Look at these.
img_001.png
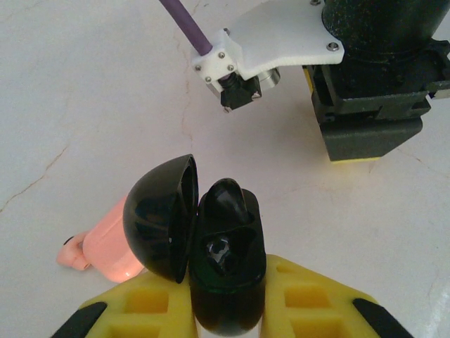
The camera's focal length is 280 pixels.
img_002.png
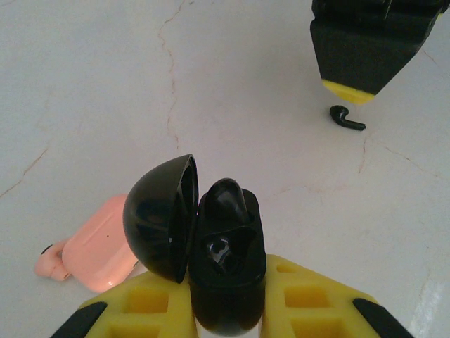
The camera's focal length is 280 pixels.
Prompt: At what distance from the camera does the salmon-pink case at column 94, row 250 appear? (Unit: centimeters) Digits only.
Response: 16.8

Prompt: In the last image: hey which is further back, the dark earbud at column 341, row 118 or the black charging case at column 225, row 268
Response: dark earbud

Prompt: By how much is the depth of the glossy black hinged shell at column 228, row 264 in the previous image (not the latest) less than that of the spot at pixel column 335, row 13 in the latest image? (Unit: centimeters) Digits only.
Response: 8.6

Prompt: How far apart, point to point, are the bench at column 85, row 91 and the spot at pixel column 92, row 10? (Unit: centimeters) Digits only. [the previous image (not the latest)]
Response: 13.6

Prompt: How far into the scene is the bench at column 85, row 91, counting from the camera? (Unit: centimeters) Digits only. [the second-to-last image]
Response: 27.0

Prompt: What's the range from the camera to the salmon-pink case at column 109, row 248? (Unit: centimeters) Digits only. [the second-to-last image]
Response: 17.6

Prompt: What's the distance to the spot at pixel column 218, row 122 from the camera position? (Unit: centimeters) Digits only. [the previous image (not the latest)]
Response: 24.7

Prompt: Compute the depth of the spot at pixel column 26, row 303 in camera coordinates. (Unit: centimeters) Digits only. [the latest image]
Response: 17.2

